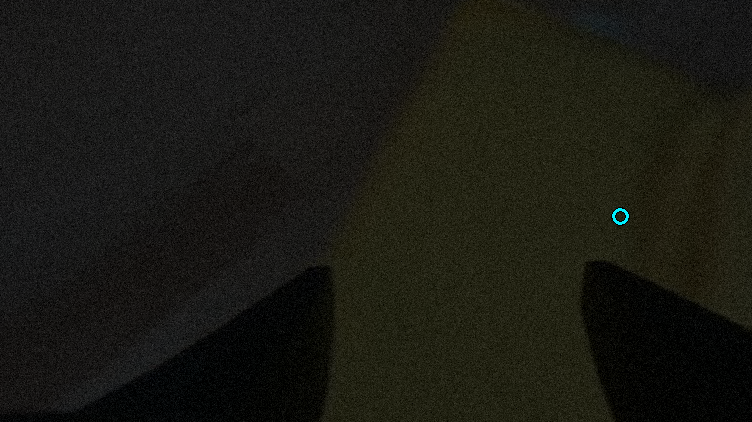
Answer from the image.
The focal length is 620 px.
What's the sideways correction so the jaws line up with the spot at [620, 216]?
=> 6.6 centimetres right.
